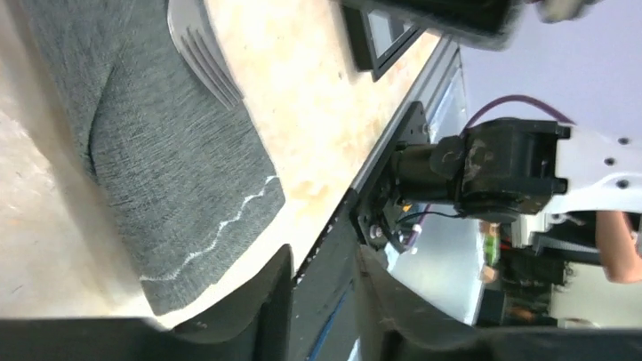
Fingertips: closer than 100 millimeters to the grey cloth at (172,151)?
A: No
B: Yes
B

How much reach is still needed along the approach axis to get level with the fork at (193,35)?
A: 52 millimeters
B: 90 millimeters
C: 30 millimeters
B

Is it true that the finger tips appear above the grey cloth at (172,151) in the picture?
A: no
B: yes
A

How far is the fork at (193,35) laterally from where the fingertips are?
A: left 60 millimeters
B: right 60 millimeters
A

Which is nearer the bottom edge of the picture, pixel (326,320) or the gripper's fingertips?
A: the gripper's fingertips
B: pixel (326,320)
B

